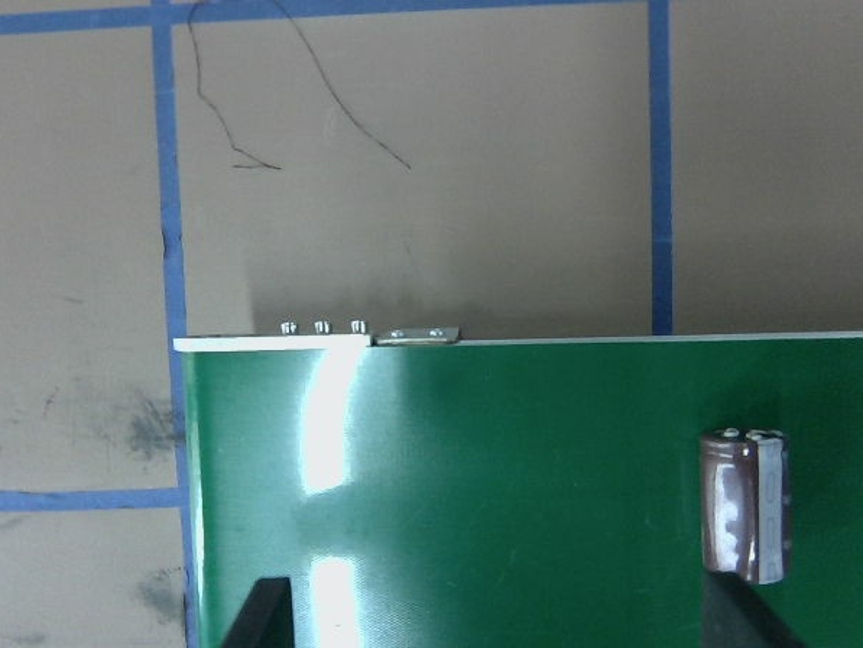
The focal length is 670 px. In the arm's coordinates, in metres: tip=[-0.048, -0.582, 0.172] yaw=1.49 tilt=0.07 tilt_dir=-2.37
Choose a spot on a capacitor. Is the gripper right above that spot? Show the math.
Capacitor: pixel (745, 466)
Going straight down, the gripper lands at: (484, 475)
Offset right in the picture ≈ 0.097 m
Offset up in the picture ≈ 0.008 m
Picture right, in the arm's axes = (cos(yaw), sin(yaw)) = (cos(1.49), sin(1.49)) = (0.081, 0.997)
Picture up, in the arm's axes = (-sin(yaw), cos(yaw)) = (-0.997, 0.081)
Move = offset right × picture right + offset up × picture up = 0.097 × (0.081, 0.997) + 0.008 × (-0.997, 0.081) = (0.000, 0.097) m
Goal = tip + move = (-0.048, -0.582) + (0.000, 0.097) = (-0.048, -0.485) m
Distance to move = √(0.000² + 0.097²) = 0.097 m
Lined up (within 0.02 m)? 0.097 ≥ 0.02, so no
